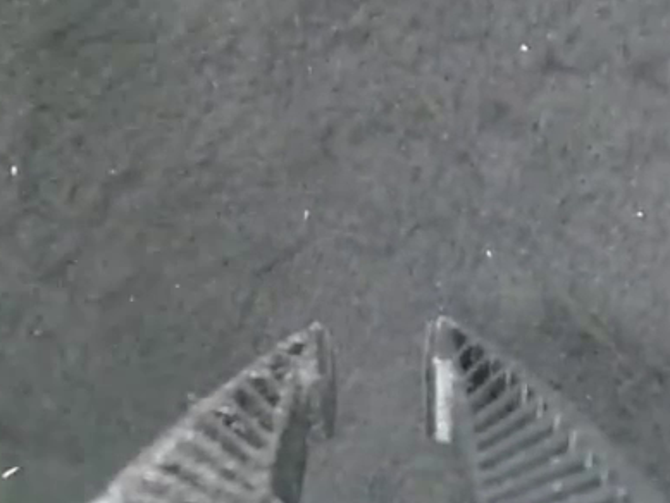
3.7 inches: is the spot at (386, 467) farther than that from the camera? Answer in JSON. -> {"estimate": true}
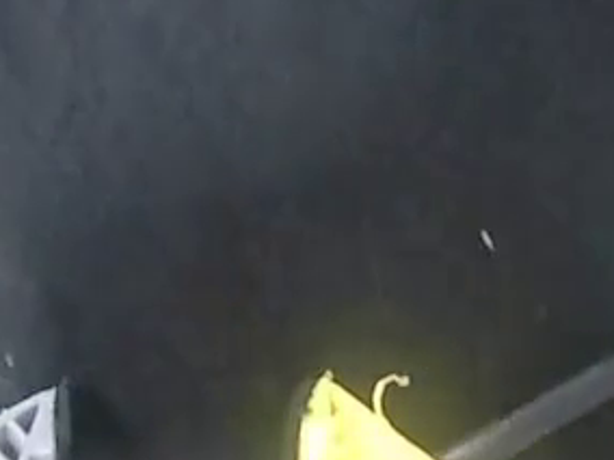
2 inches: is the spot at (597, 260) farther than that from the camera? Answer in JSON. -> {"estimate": true}
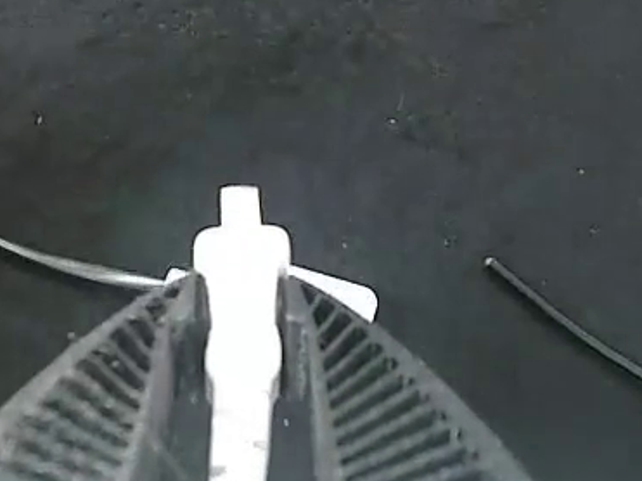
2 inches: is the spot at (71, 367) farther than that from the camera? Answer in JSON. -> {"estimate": true}
